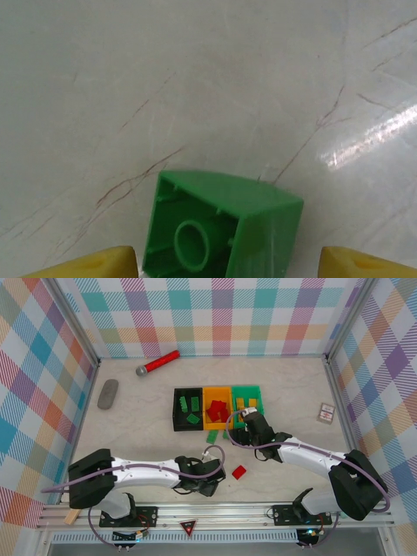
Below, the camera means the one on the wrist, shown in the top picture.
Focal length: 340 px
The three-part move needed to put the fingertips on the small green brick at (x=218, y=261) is 0.003 m to the left, 0.002 m up and 0.001 m back.
